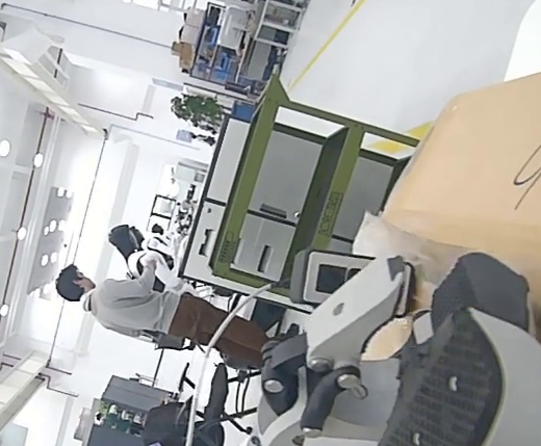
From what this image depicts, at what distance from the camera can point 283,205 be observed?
199.5cm

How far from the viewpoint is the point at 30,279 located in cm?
548.1

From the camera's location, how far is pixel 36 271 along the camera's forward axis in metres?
5.497

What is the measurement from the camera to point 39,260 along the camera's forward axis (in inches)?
217.57

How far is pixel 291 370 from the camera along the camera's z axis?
9.26 inches

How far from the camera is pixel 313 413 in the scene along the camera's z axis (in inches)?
8.99

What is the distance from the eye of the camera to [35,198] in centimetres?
565.4

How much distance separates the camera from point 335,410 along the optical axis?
23.5 cm

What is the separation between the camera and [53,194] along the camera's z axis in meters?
5.699
